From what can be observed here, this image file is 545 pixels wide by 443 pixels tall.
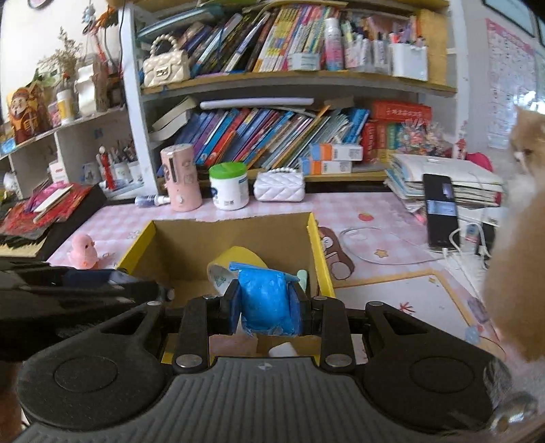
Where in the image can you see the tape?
[238,259]

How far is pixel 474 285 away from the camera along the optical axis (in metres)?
0.319

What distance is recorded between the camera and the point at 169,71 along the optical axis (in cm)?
53.7

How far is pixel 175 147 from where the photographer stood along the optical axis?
600 mm

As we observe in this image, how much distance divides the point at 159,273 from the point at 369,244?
383 millimetres

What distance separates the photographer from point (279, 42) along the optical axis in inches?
22.18

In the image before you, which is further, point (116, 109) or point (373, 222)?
point (116, 109)

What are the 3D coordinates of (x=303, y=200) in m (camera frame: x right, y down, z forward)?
(0.104, -0.065, 0.644)

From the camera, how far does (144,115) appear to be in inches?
24.07

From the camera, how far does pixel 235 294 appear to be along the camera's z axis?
11.0 centimetres

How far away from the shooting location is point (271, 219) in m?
0.350

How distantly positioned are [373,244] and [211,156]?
515mm

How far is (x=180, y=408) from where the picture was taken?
0.130 ft

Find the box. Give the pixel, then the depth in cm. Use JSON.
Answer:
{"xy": [320, 259], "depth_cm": 26.2}

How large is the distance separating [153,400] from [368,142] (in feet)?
2.588

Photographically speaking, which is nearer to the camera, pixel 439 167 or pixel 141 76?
pixel 439 167

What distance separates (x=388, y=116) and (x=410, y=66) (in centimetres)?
18.9

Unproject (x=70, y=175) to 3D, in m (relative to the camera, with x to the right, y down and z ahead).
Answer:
(-0.742, -0.195, 0.764)

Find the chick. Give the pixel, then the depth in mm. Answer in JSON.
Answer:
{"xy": [83, 250], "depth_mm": 407}

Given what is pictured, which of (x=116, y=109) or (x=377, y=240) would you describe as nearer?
(x=377, y=240)

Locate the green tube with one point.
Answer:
(302,277)
